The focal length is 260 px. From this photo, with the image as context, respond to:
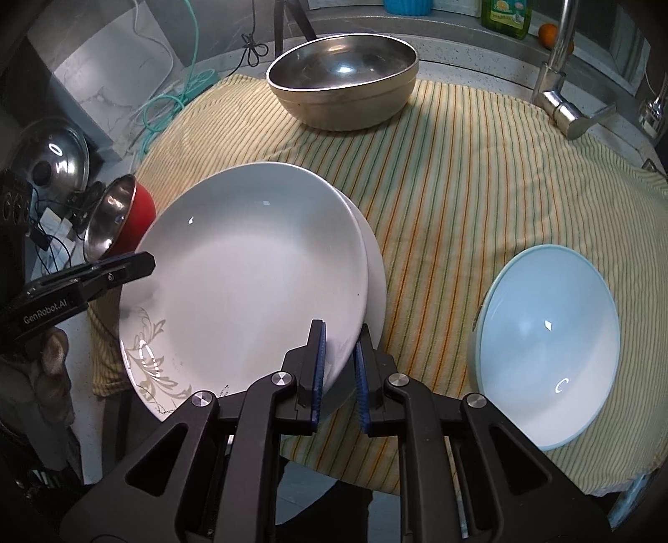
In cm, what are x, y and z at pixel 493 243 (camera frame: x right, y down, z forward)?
(11.9, -1.6, 16.7)

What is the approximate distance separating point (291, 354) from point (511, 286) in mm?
110

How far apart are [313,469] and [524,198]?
0.884 feet

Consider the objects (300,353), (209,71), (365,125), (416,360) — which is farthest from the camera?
(209,71)

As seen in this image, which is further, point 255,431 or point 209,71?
point 209,71

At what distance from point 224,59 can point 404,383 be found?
2.271 ft

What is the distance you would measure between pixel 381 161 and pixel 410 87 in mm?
75

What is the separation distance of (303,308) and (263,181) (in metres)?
0.091

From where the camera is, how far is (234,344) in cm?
14.6

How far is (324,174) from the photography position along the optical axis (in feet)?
0.705

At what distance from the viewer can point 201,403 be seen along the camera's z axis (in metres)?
0.060

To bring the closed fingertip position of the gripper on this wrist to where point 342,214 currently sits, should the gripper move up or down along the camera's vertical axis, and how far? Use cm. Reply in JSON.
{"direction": "up", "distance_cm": 6.2}

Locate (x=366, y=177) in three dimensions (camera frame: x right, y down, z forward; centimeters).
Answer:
(2.6, -7.2, 20.6)

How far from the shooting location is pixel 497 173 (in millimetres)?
186

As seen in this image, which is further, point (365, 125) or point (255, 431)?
point (365, 125)

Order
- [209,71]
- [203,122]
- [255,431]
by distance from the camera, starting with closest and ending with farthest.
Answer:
[255,431]
[203,122]
[209,71]

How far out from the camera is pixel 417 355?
15.2 centimetres

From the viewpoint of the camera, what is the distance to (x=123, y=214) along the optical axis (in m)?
0.232

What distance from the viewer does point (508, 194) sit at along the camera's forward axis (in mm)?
177

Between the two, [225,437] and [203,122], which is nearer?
[225,437]

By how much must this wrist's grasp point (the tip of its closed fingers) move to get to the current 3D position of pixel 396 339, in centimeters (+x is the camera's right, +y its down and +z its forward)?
(3.8, 1.2, 2.9)

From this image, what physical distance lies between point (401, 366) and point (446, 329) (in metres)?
0.038

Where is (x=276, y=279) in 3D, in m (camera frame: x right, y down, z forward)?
(-0.037, 0.009, 0.158)

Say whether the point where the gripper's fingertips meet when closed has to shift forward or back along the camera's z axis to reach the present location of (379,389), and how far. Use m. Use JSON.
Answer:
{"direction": "back", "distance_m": 0.055}

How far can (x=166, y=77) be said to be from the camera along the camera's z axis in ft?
1.386

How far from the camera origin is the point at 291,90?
0.166 meters

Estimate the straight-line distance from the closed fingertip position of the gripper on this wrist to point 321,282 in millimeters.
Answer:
32
